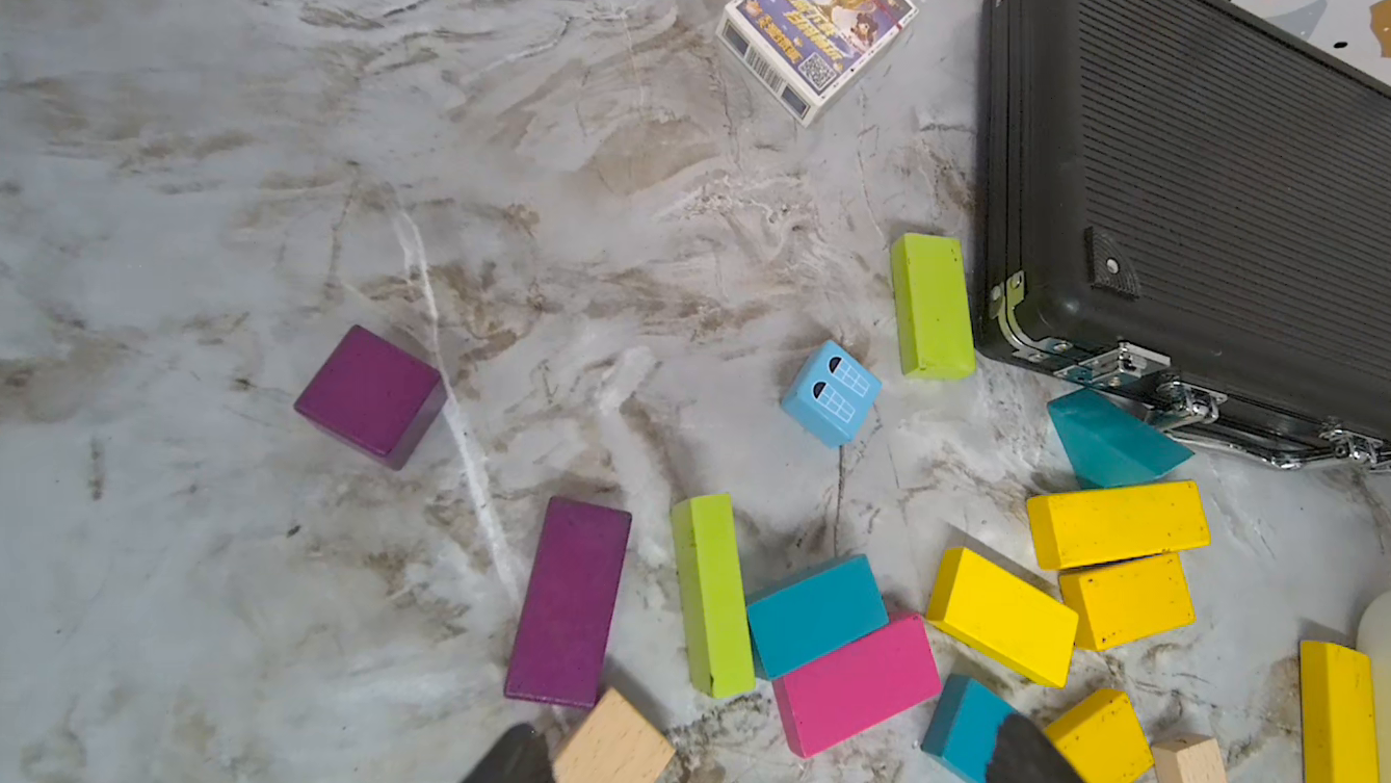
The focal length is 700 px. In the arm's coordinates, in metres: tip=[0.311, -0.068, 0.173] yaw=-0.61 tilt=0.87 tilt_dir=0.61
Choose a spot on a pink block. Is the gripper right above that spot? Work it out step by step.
Pink block: at (855, 680)
Spot straight below the gripper: (603, 672)
Offset right in the image ≈ 0.090 m
Offset up in the image ≈ -0.005 m
Image right, in the arm's axes = (cos(yaw), sin(yaw)) = (cos(-0.61), sin(-0.61)) = (0.820, -0.573)
Image up, in the arm's axes = (-sin(yaw), cos(yaw)) = (0.573, 0.820)
Move = offset right × image right + offset up × image up = 0.090 × (0.820, -0.573) + (-0.005) × (0.573, 0.820) = (0.071, -0.056) m
New position = tip + move = (0.311, -0.068) + (0.071, -0.056) = (0.382, -0.124) m
Distance to move = √(0.071² + (-0.056)²) = 0.090 m
Lined up (within 0.02 m)? 0.090 ≥ 0.02, so no
